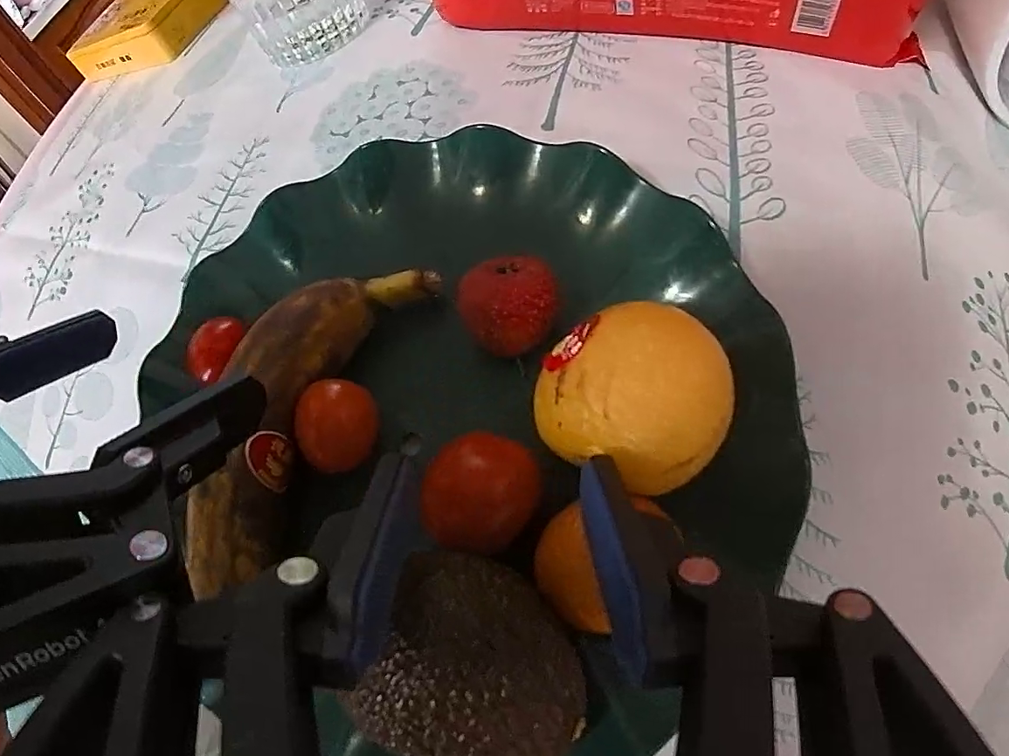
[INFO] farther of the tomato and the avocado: The tomato.
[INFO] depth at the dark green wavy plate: 8.0 inches.
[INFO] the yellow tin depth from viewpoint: 12.6 inches.
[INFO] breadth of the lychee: 1.3 inches.
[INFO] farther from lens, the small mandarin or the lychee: The lychee.
